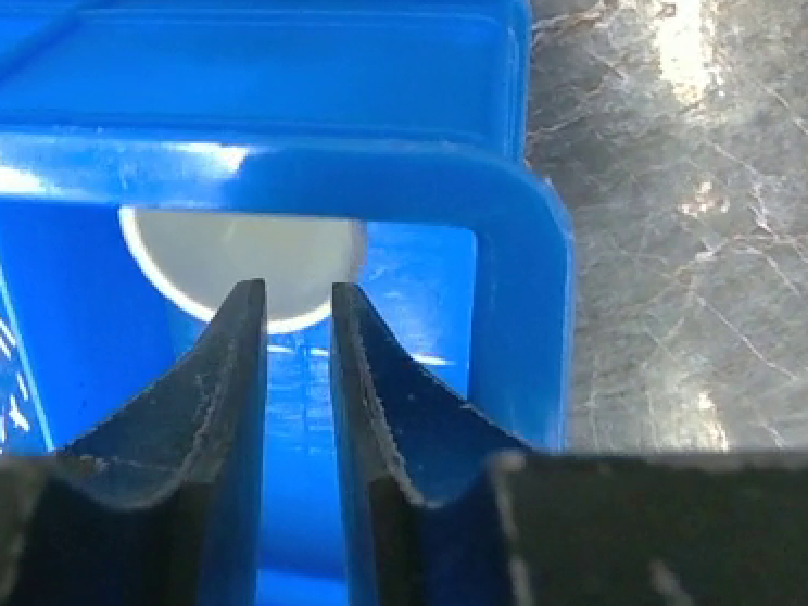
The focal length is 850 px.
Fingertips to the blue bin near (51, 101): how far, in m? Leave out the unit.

0.056

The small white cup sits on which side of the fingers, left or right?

left

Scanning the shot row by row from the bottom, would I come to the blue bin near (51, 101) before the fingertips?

no

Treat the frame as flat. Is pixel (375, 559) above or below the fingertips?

below

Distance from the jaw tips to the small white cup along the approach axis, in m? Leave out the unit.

0.012

